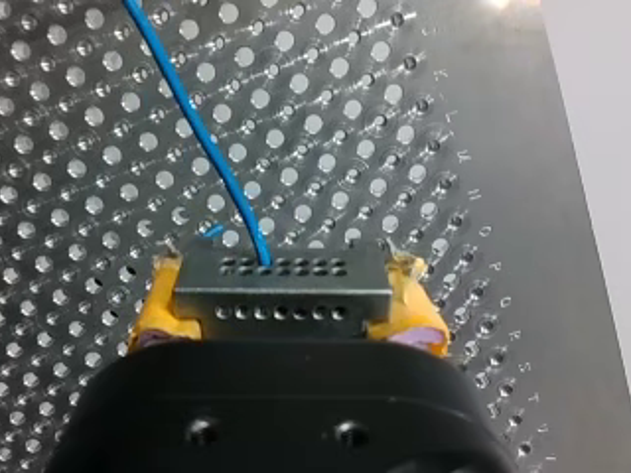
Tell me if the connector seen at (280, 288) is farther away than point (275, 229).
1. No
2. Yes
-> 1.
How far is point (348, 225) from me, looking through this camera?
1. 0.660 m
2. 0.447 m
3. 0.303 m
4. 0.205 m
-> 3.
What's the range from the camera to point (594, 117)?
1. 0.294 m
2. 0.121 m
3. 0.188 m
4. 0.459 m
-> 1.
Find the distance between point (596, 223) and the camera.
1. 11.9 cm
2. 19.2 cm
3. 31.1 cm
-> 3.
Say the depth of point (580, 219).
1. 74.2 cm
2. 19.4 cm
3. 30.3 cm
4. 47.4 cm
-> 3.
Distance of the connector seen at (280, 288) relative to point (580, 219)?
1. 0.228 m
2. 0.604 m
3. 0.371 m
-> 1.
